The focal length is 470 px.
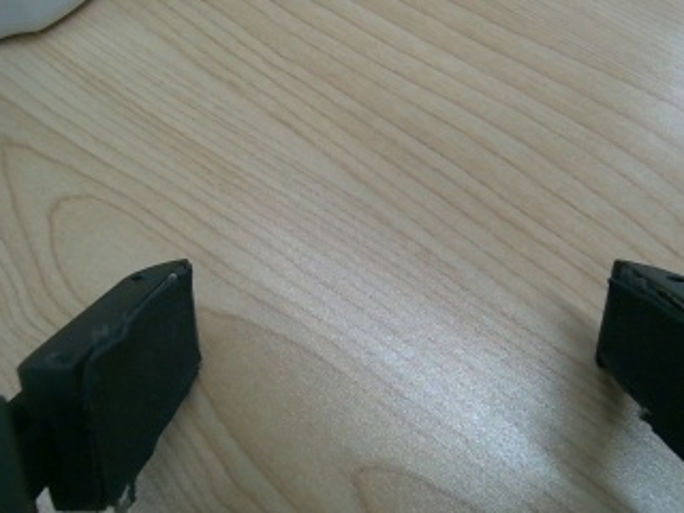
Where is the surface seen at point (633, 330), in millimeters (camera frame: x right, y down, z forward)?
(48, 12, 75)

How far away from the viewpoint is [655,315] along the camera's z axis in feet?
0.229

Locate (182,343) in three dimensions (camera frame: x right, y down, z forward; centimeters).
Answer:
(-2.8, 1.5, 8.3)

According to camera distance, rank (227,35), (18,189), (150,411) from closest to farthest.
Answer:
(150,411), (18,189), (227,35)

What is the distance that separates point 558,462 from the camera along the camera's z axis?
0.291ft

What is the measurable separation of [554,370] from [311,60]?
111 millimetres

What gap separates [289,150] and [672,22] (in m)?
0.132

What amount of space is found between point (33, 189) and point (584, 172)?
0.145 metres

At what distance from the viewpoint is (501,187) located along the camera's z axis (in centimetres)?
11.9

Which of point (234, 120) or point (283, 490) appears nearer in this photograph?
point (283, 490)

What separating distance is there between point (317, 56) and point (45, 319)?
103mm

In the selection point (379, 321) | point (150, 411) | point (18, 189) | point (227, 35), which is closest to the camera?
point (150, 411)

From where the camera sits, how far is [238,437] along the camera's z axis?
0.093 metres

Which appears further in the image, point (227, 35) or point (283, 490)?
point (227, 35)

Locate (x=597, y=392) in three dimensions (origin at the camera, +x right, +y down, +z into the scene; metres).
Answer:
(0.053, 0.028, 0.095)

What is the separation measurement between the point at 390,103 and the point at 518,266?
0.196ft

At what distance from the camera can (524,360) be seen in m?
0.098

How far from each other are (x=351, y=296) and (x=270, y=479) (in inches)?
1.62

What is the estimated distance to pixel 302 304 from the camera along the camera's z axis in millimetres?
106

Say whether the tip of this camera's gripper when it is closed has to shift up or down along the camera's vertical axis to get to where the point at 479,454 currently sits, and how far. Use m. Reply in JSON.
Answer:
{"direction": "down", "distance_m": 0.032}

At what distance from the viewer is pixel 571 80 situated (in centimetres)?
13.6

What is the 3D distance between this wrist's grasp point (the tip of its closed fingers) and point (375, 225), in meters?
0.015

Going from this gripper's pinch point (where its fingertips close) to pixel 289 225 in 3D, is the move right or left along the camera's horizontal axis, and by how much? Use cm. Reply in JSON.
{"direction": "left", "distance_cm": 2.5}

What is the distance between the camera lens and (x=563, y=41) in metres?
0.144

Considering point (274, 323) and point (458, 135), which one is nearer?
point (274, 323)

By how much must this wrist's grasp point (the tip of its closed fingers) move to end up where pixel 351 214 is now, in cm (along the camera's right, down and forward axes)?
(-1.0, -1.7, 0.5)

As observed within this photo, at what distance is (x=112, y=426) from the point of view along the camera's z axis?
2.52 inches
